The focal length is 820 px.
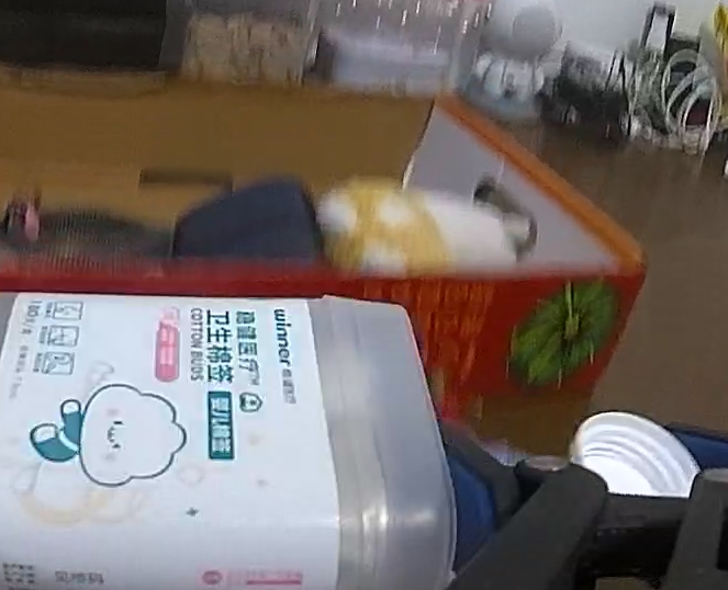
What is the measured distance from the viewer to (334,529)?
107mm

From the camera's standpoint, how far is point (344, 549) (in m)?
0.11

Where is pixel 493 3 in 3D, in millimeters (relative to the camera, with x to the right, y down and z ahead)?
(134, -278, 761)

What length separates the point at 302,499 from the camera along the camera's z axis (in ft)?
0.35

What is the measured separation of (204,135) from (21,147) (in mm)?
111

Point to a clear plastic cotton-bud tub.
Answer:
(185, 467)

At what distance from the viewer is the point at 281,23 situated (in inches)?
24.06

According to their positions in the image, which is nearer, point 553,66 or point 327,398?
point 327,398

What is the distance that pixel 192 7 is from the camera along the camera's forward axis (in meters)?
0.59

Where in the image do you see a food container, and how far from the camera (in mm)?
[250, 29], 606 mm

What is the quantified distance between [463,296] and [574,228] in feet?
0.37

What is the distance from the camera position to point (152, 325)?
0.12 m

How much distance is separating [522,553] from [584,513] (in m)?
0.01

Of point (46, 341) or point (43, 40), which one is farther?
point (43, 40)

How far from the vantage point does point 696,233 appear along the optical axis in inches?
24.63

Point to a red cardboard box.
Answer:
(49, 280)

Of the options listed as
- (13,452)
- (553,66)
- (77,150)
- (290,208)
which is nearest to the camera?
(13,452)

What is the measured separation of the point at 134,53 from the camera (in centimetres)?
60.0

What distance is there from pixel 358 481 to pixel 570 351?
272 mm

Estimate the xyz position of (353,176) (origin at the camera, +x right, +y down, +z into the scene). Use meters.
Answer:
(-0.007, -0.078, 0.537)
